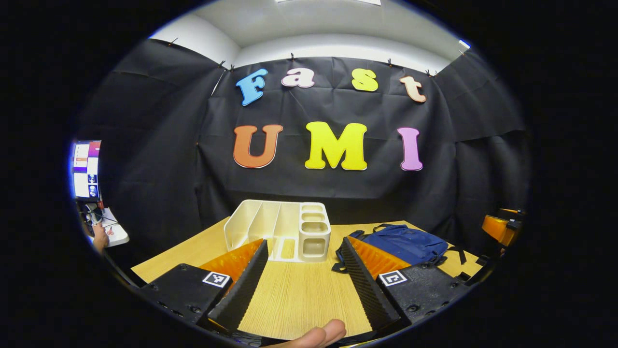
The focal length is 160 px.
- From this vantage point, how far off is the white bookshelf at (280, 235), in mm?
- I'd say 605 mm.
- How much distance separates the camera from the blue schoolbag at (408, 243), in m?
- Maybe 0.377 m.
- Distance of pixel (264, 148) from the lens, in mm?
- Approximately 826 mm.
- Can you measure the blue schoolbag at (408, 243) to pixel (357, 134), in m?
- Estimated: 0.676 m.
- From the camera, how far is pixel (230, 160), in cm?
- Looks like 81.7 cm.
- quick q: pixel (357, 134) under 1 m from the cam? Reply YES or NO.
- YES
